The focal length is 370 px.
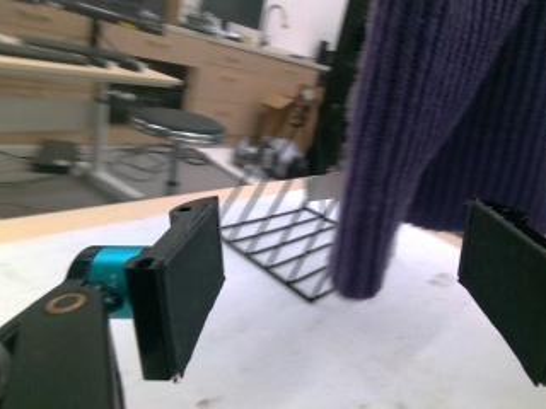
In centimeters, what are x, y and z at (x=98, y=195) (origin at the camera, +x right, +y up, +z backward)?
(-87.1, 4.7, -193.6)

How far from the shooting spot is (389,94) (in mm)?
142

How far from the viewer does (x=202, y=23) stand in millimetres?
2807

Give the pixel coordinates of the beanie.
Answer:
[446, 128]

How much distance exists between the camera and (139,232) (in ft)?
1.394

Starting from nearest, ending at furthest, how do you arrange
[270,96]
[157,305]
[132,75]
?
[157,305] → [132,75] → [270,96]

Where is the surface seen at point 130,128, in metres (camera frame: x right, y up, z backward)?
(-0.993, 0.534, -2.693)

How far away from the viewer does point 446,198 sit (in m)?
0.198

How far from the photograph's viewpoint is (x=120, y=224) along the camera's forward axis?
0.436 metres

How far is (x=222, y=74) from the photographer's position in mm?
2957

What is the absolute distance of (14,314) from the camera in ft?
0.941

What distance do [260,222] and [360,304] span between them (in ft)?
0.616

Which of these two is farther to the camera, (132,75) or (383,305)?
(132,75)

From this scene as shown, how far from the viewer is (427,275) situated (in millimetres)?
476

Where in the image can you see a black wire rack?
(285, 244)

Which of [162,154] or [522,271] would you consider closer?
[522,271]

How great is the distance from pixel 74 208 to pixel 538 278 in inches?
76.97

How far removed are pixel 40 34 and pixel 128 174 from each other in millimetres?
886

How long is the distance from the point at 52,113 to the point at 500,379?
195.3cm
